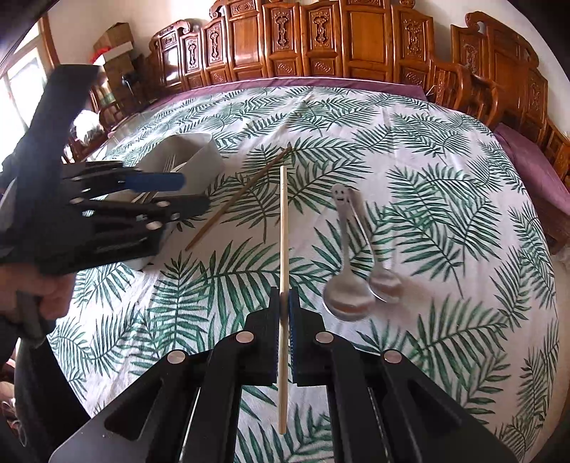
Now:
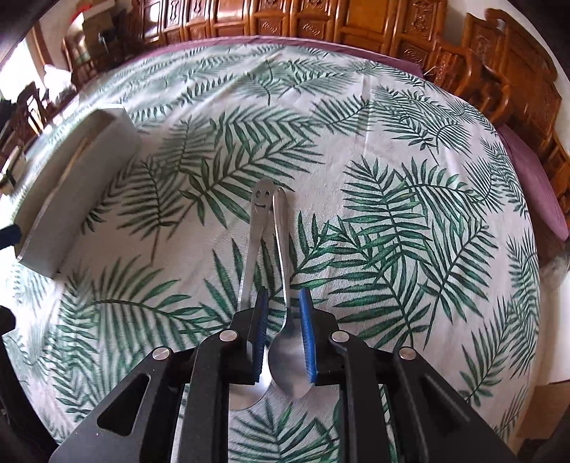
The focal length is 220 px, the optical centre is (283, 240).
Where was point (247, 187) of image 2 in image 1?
[326, 189]
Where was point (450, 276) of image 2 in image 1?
[468, 232]
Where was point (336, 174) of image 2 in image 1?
[382, 178]
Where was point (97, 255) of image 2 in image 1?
[202, 243]
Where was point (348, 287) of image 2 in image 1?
[406, 241]
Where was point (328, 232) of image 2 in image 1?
[386, 211]
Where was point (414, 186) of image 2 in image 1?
[433, 180]
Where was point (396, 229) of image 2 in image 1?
[427, 206]
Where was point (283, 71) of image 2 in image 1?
[321, 109]
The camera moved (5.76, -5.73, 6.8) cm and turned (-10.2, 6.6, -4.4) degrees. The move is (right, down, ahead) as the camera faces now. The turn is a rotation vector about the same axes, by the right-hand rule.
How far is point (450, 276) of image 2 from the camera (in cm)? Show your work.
Same point in image 1: (468, 232)
Lens distortion: too large to triangulate
Depth by eye ≈ 13.8 cm
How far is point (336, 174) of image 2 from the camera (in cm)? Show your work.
Same point in image 1: (382, 178)
Lens distortion: too large to triangulate
Depth by eye ≈ 17.5 cm
